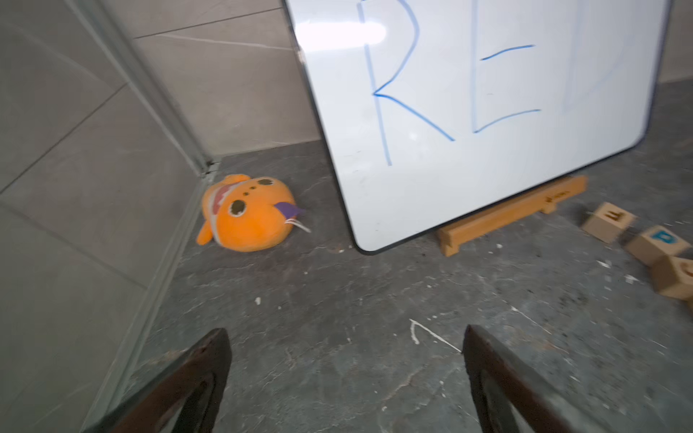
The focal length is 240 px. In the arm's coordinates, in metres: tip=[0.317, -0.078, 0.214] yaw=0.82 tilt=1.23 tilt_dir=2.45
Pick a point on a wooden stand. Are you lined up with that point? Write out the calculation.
Wooden stand: pixel (542, 199)
Going straight down, the gripper lands at: (375, 408)
Gap right in the image: about 0.222 m
Gap up in the image: about 0.181 m
Image right, in the arm's axes = (cos(yaw), sin(yaw)) = (cos(0.82), sin(0.82)) = (0.682, 0.731)
Image up, in the arm's axes = (-sin(yaw), cos(yaw)) = (-0.731, 0.682)
Move = gap right * image right + gap up * image up = 0.222 * (0.682, 0.731) + 0.181 * (-0.731, 0.682) = (0.019, 0.286) m
Goal = tip + move = (0.317, -0.078) + (0.019, 0.286) = (0.336, 0.208) m
Distance to move = sqrt(0.019^2 + 0.286^2) = 0.287 m
Lined up (within 0.02 m)? 0.287 >= 0.02, so no
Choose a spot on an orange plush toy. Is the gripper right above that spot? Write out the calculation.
Orange plush toy: pixel (251, 211)
Going straight down, the gripper lands at: (375, 408)
Gap right in the image: about -0.140 m
Gap up in the image: about 0.182 m
Image right, in the arm's axes = (cos(yaw), sin(yaw)) = (cos(0.82), sin(0.82)) = (0.682, 0.731)
Image up, in the arm's axes = (-sin(yaw), cos(yaw)) = (-0.731, 0.682)
Move = gap right * image right + gap up * image up = -0.140 * (0.682, 0.731) + 0.182 * (-0.731, 0.682) = (-0.229, 0.022) m
Goal = tip + move = (0.317, -0.078) + (-0.229, 0.022) = (0.088, -0.056) m
Distance to move = sqrt((-0.229)^2 + 0.022^2) = 0.230 m
Lined up (within 0.02 m)? 0.230 >= 0.02, so no
